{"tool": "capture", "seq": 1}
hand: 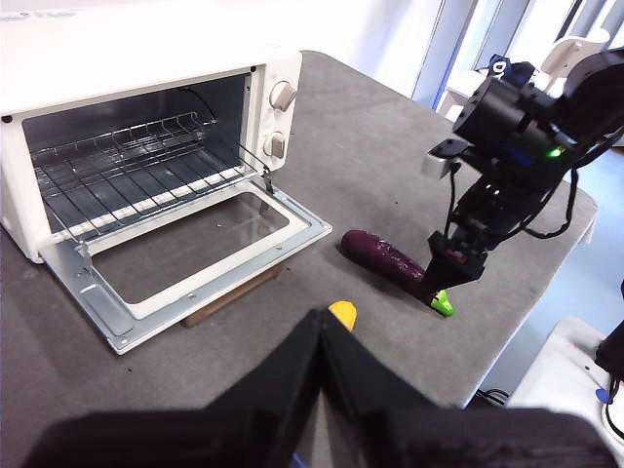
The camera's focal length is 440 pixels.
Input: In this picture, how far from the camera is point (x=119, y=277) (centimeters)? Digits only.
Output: 50.8
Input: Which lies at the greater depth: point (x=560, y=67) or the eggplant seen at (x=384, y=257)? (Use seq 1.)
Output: point (x=560, y=67)
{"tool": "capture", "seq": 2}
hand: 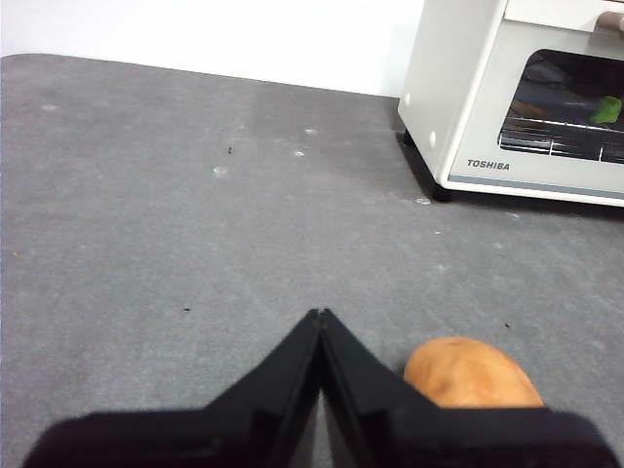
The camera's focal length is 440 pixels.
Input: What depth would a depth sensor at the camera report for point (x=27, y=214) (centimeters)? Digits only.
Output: 34.4
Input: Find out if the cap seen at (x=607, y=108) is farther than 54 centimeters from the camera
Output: Nope.
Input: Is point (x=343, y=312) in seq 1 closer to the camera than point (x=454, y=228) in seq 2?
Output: Nope.
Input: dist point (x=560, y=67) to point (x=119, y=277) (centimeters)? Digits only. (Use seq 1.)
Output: 178.3
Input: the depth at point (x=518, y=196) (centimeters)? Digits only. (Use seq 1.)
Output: 41.2
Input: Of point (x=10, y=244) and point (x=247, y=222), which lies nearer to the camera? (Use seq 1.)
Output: point (x=10, y=244)
